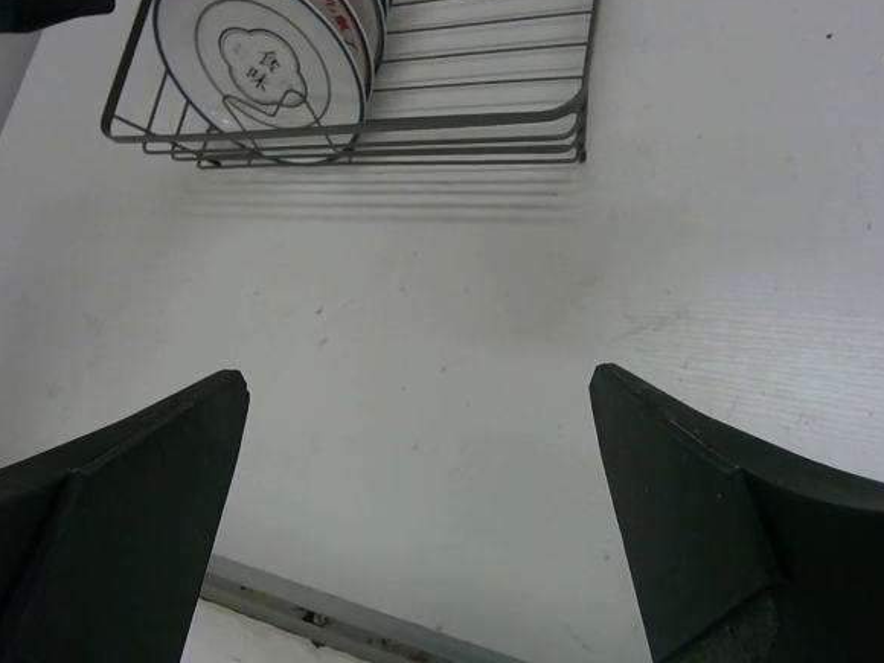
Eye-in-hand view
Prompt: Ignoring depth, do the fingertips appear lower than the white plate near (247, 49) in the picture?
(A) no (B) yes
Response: B

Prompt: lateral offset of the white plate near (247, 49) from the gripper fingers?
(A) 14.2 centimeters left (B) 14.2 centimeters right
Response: A

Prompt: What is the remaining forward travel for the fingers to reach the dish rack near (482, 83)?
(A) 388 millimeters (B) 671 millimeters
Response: A

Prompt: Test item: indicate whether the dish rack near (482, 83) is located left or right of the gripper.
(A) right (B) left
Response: A

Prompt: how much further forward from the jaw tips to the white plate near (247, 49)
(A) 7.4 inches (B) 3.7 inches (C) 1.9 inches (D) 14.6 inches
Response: D

